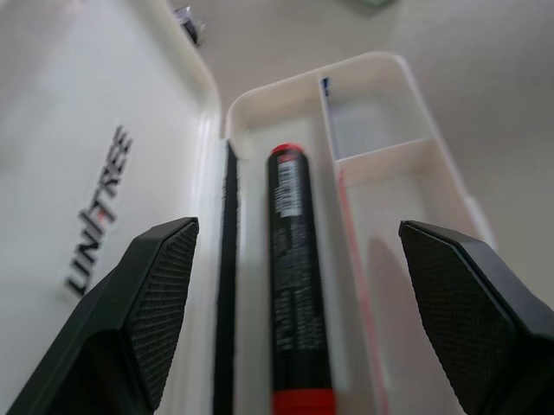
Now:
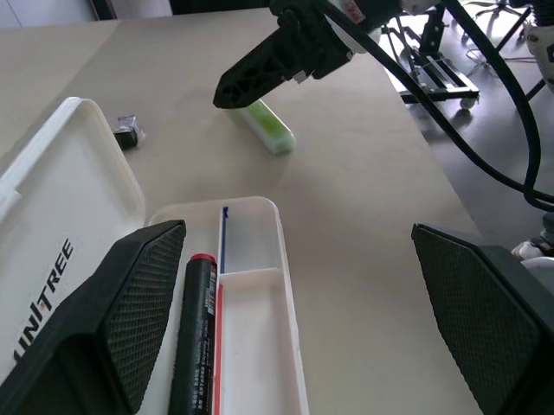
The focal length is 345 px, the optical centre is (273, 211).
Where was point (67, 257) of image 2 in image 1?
[123, 152]
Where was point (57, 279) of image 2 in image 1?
[115, 181]
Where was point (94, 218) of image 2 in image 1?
[155, 105]
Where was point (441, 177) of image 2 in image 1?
out of view
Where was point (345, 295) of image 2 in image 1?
[546, 164]
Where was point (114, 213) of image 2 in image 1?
[182, 104]
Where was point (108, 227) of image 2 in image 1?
[178, 121]
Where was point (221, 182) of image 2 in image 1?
[310, 56]
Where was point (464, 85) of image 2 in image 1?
out of view
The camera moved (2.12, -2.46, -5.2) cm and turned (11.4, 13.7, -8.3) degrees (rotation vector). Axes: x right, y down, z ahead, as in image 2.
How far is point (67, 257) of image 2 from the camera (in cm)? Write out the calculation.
In image 1: (123, 152)
Lens distortion: small
Corrected for the turn = (123, 152) rotated by (-11.4, -13.7, 8.3) degrees = (23, 188)
Parallax in y = 188 - 257 = -69 px
Pixels from centre = 188 - 211 = -23 px
Depth = (focal length * move down - pixels from centre * move ahead) / parallax = (345 * (-2.46) - (-23) * (-5.2)) / (-69) = (-848.7 - 119.6) / (-69) = -968.3 / (-69) = 14.0 cm
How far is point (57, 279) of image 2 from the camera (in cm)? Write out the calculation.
In image 1: (115, 181)
Lens distortion: small
Corrected for the turn = (115, 181) rotated by (-11.4, -13.7, 8.3) degrees = (4, 218)
Parallax in y = 218 - 279 = -61 px
Pixels from centre = 218 - 211 = 7 px
Depth = (focal length * move down - pixels from centre * move ahead) / parallax = (345 * (-2.46) - 7 * (-5.2)) / (-61) = (-848.7 - (-36.4)) / (-61) = -812.3 / (-61) = 13.3 cm
